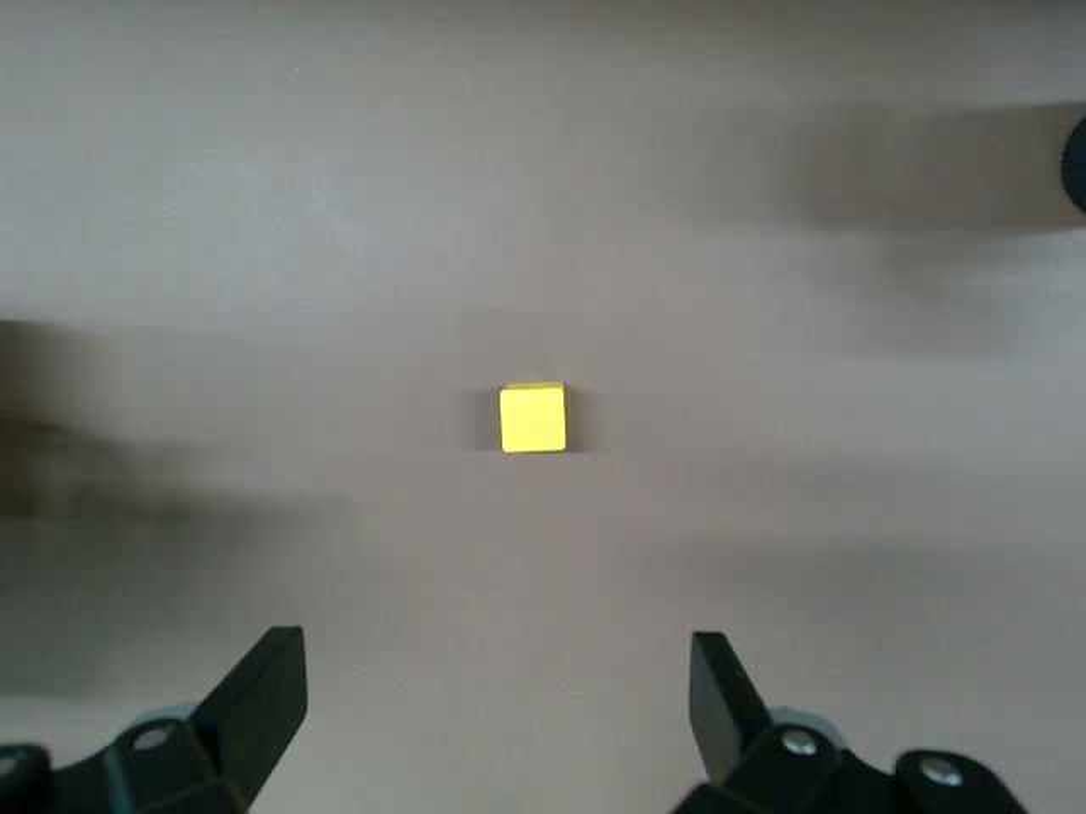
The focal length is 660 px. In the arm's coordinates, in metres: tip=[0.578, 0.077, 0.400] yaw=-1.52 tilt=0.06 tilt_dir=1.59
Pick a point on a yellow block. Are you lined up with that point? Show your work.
Yellow block: pixel (533, 407)
Going straight down, the gripper lands at: (556, 433)
Gap right in the picture ≈ -0.017 m
Gap up in the picture ≈ 0.021 m
Picture right, in the arm's axes = (cos(yaw), sin(yaw)) = (cos(-1.52), sin(-1.52)) = (0.051, -0.999)
Picture up, in the arm's axes = (-sin(yaw), cos(yaw)) = (0.999, 0.051)
Move = gap right × picture right + gap up × picture up = -0.017 × (0.051, -0.999) + 0.021 × (0.999, 0.051) = (0.020, 0.018) m
Goal = tip + move = (0.578, 0.077) + (0.020, 0.018) = (0.598, 0.095) m
Distance to move = √(0.020² + 0.018²) = 0.027 m
Lined up (within 0.02 m)? 0.027 ≥ 0.02, so no
